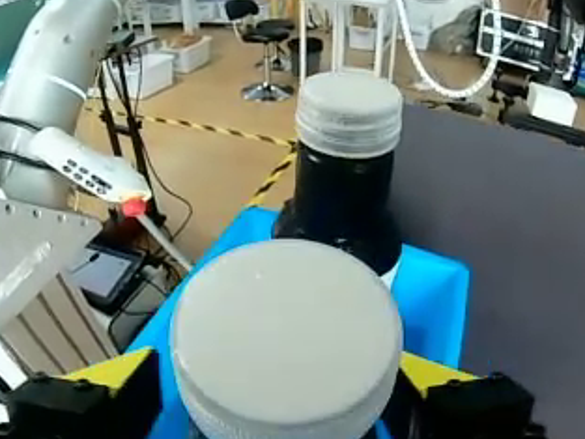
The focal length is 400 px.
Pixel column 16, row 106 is 5.1 inches above the table.
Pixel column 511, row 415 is 7.5 inches above the table.
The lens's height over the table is 10.4 inches.
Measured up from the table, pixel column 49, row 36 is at 7.6 inches.
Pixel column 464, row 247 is 0.0 inches above the table.
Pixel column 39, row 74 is 6.1 inches above the table.
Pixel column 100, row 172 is 1.5 inches above the table.
